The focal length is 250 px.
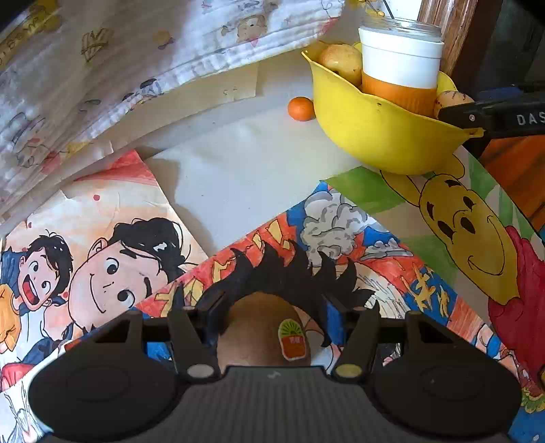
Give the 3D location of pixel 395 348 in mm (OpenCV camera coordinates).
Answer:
(89, 83, 158)

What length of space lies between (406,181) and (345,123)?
101mm

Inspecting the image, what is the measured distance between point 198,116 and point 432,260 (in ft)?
0.921

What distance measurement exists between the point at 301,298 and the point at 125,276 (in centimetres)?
13.9

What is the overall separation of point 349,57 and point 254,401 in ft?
0.936

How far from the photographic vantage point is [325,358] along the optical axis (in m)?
0.156

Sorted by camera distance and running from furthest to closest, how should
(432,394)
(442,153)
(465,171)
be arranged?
(465,171) > (442,153) > (432,394)

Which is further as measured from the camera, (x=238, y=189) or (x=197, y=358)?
(x=238, y=189)

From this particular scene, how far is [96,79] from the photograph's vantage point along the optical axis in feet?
0.429

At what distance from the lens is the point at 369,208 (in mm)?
224

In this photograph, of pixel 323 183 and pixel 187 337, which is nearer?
pixel 187 337

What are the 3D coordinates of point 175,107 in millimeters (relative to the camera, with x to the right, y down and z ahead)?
(-103, -134, 224)

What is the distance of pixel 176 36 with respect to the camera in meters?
0.149

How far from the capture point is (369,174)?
0.833 feet

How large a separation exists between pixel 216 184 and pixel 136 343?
0.608ft

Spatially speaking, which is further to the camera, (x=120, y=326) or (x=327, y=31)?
(x=327, y=31)

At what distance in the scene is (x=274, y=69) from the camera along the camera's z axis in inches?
10.25

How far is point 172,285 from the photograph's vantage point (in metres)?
0.173

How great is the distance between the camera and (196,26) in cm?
14.9

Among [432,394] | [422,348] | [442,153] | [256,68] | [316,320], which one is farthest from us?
[256,68]

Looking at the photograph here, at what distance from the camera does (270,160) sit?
0.253 m

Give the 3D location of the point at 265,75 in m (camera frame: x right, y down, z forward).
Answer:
(-0.012, -0.196, 0.263)

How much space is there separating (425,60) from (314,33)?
0.119m
